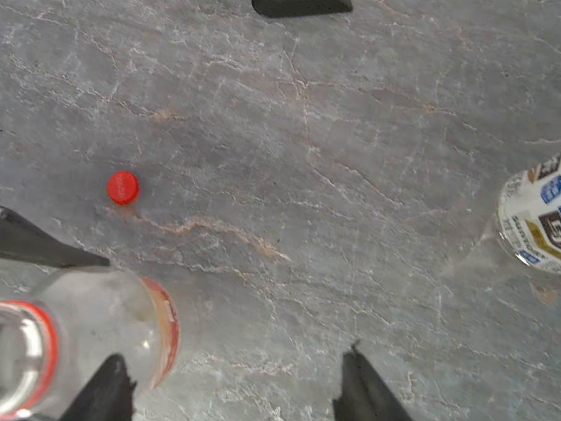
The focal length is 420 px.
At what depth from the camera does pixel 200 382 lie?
14.40 inches

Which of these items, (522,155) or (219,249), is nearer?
(219,249)

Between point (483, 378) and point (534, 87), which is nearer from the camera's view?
point (483, 378)

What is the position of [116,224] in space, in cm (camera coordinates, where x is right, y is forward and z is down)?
(-15.7, 38.8, 1.2)

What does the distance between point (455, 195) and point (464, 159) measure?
0.04 m

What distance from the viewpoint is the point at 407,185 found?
0.41 meters

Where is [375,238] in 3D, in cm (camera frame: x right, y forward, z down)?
(8.4, 40.1, 2.1)

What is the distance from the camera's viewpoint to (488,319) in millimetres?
394

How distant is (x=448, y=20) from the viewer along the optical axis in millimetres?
458

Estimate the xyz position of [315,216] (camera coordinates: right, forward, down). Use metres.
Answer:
(0.030, 0.402, 0.003)

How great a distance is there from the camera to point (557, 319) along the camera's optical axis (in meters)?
0.40

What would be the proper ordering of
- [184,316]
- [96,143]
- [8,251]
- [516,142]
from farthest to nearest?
[516,142]
[96,143]
[184,316]
[8,251]

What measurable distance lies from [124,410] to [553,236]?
10.10 inches

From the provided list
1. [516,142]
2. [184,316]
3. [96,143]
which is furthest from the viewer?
[516,142]

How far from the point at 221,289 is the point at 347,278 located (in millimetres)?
112

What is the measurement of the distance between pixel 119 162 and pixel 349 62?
25.8 cm

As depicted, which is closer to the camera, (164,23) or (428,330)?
(428,330)

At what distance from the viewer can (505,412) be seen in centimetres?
38.0

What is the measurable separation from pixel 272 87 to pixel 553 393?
0.34 metres

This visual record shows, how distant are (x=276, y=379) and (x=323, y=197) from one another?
0.15 meters

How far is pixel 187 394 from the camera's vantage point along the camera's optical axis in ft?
1.19

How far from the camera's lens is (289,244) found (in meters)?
0.40

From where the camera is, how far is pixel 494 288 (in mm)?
399
